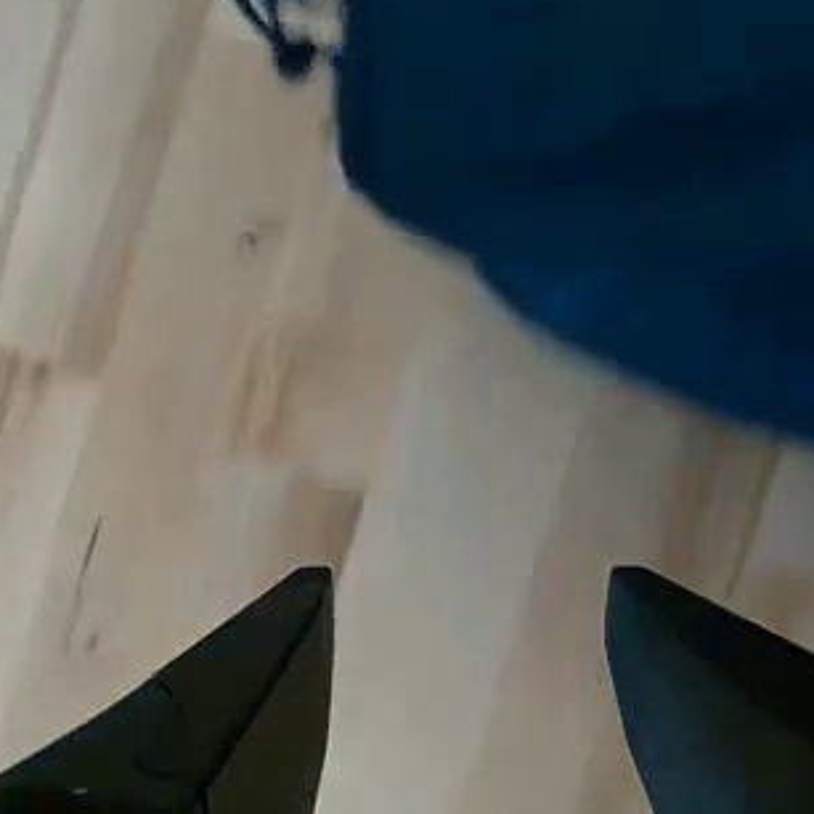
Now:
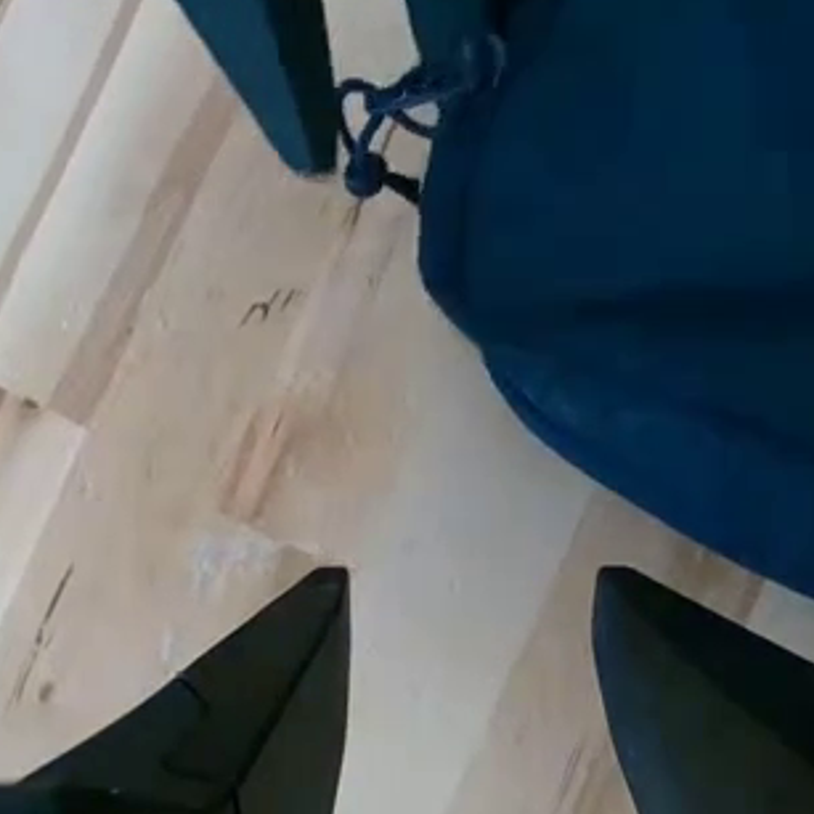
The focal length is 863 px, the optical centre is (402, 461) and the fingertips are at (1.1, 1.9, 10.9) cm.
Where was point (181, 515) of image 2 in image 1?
[197, 456]
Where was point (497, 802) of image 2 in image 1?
[534, 706]
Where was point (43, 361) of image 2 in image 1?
[50, 323]
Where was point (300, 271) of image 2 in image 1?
[281, 197]
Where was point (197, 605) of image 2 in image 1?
[224, 540]
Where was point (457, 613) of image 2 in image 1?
[475, 519]
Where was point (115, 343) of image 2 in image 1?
[115, 294]
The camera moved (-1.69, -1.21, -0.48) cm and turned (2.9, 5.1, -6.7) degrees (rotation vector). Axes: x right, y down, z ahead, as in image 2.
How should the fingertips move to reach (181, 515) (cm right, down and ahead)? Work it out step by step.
Same point in image 1: (197, 456)
Lens distortion: small
Corrected for the turn = (197, 456) rotated by (-2.9, -5.1, 6.7) degrees = (113, 471)
Parallax in x = 113 − 181 = -68 px
Pixels from centre = 113 − 402 = -289 px
Depth = (focal length × move right − pixels from centre × move ahead) ÷ parallax = (863 × (-1.69) − (-289) × (-0.48)) ÷ (-68) = (-1458.47 − 138.72) ÷ (-68) = -1597.19 ÷ (-68) = 23.5 cm
Right of the camera = (x − centre x) × depth ÷ focal length = (181 − 402) × 23.5 ÷ 863 = -6.0 cm
Down from the camera = (y − centre y) × depth ÷ focal length = (515 − 461) × 23.5 ÷ 863 = 1.5 cm
Offset = (right, down, depth) − fingertips = (-6.0, 1.5, 23.5) − (1.1, 1.9, 10.9) = (-7.1, -0.4, 12.6) cm
Would the fingertips close on that exact spot? no
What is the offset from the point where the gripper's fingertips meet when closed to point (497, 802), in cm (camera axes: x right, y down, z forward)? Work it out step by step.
Same point in image 1: (534, 706)
Lens distortion: small
Corrected for the turn = (534, 706) rotated by (-2.9, -5.1, 6.7) degrees = (426, 761)
Parallax in x = 426 − 497 = -71 px
Pixels from centre = 426 − 402 = 24 px
Depth = (focal length × move right − pixels from centre × move ahead) ÷ parallax = (863 × (-1.69) − 24 × (-0.48)) ÷ (-71) = (-1458.47 − (-11.52)) ÷ (-71) = -1446.95 ÷ (-71) = 20.4 cm
Right of the camera = (x − centre x) × depth ÷ focal length = (497 − 402) × 20.4 ÷ 863 = 2.2 cm
Down from the camera = (y − centre y) × depth ÷ focal length = (802 − 461) × 20.4 ÷ 863 = 8.1 cm
Offset = (right, down, depth) − fingertips = (2.2, 8.1, 20.4) − (1.1, 1.9, 10.9) = (1.1, 6.2, 9.5) cm
Would the fingertips close on that exact spot? no
